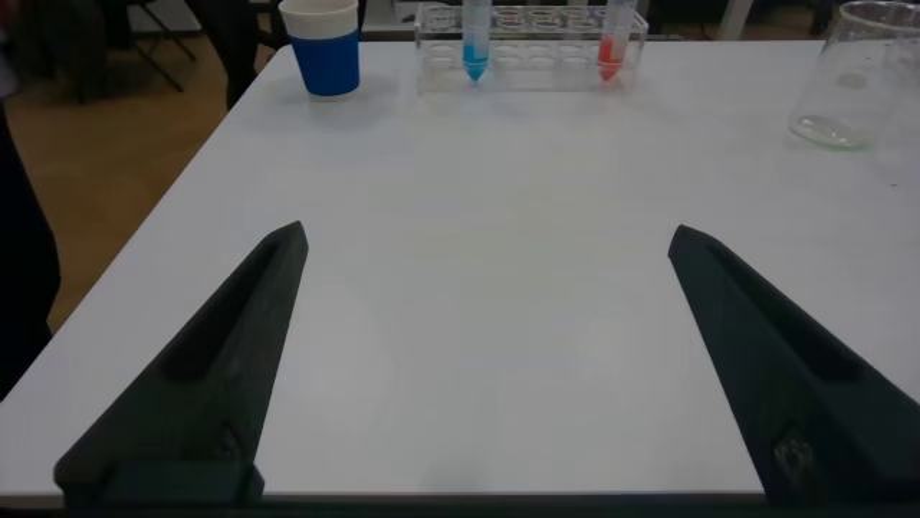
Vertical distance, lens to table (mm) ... 224
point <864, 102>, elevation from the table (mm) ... 46
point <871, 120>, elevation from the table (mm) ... 31
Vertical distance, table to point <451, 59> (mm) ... 24
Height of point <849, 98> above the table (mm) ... 47
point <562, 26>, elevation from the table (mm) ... 60
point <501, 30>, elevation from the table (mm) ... 59
